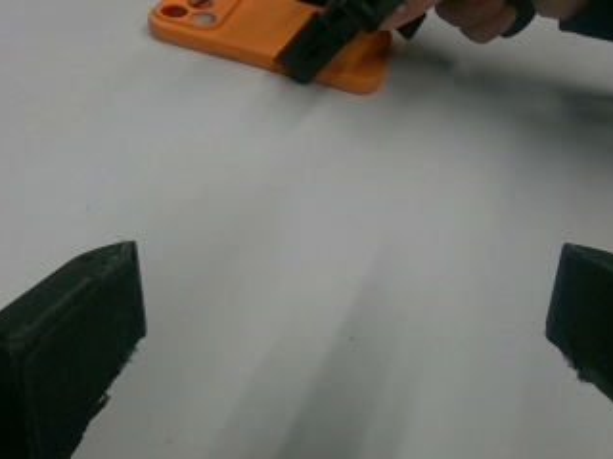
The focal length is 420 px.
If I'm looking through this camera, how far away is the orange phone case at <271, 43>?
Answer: 25.8 cm.
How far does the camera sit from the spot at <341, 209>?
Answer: 20.2 cm or so.
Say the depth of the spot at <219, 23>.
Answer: Maybe 26.0 cm.
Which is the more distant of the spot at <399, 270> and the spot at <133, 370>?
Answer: The spot at <399, 270>, by depth.
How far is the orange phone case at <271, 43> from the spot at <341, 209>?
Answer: That's roughly 12.7 cm.
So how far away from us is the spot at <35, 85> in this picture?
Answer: It's roughly 22.2 cm from the lens.
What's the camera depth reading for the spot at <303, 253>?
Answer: The depth is 18.3 cm.
